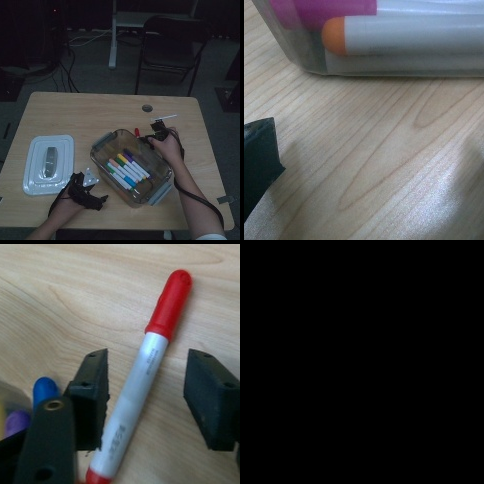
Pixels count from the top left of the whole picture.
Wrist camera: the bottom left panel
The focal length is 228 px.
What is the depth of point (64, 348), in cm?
16.8
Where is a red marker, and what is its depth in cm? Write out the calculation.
Location: (141, 371)
Opposite edges: (129, 374), (152, 383)
Size in pixels = sqrt((152 - 129)^2 + (383 - 374)^2) = 25 px
Real size ≈ 1.4 cm
Depth = focal length * real size / size in pixels = 228 * 1.4 / 25 = 12.8 cm
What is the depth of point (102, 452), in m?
0.121
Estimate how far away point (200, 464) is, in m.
0.117
